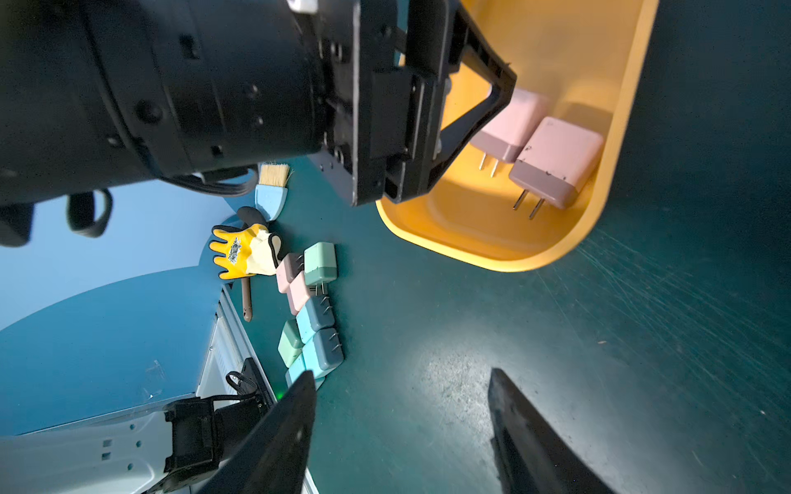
Should the gripper go up or down in the onboard camera view so it's aimed squarely at the pink plug at pixel (501, 139)?
Answer: Up, in the image.
Give me the side offset to the pink plug at pixel (501, 139), measured from the fingertips.
Answer: Something like 7 centimetres right.
Is the yellow box at pixel (572, 45) beyond where the jaws end up after a 10 centimetres advance along their pointing direction?
Answer: yes
Which direction and how far sideways to align the fingertips with the yellow box at pixel (572, 45)?
Answer: It's 13 centimetres right.
How far does the arm still need to advance before the fingertips are even with the pink plug at pixel (501, 139)?
Answer: 15 centimetres in the pointing direction.
Find how much the yellow box at pixel (572, 45) is above or below the end effector axis, per the wrist camera.
Answer: Approximately 11 centimetres up.
